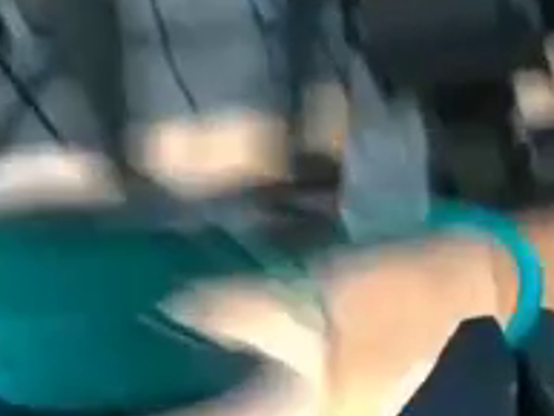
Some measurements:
### Camera-to-point at (133, 121) range (m)? Answer in JSON.
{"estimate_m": 0.153}

### I need to know which is nearer the camera, the point at (437, 176) or the point at (176, 397). Answer in JSON.
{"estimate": "point at (176, 397)"}

### Who is nearer to the camera, the point at (506, 162) or the point at (495, 357)? Answer in JSON.
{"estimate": "point at (495, 357)"}

### I need the actual distance from the point at (495, 357) to the point at (400, 285), not the on-screen one. (in m) Answer in JSON.
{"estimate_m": 0.426}

### Could you estimate how far the point at (400, 285) is from the camera (m)? Answer in JSON.
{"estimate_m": 0.510}

### How far is the point at (305, 345) from me, looking through this camera (m)? Answer in JSON.
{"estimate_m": 0.498}

### How far apart are the point at (305, 345) and the point at (176, 397) in real space, point to point (m)? Answer in JSON.
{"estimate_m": 0.351}

